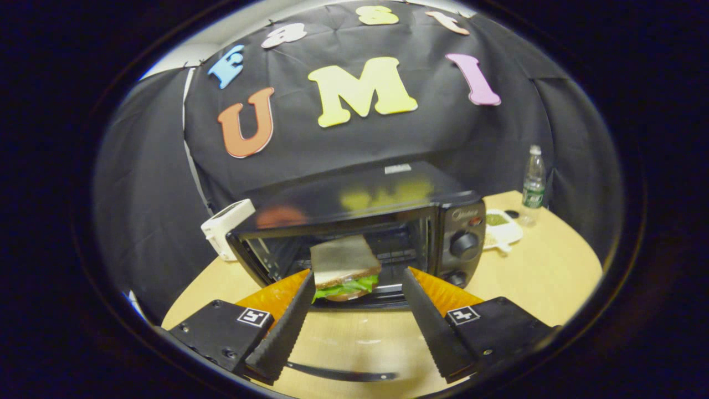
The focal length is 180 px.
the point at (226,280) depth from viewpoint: 0.38 meters
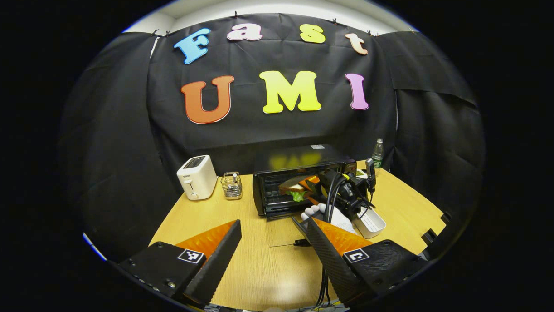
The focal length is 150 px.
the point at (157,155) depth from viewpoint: 0.66 meters
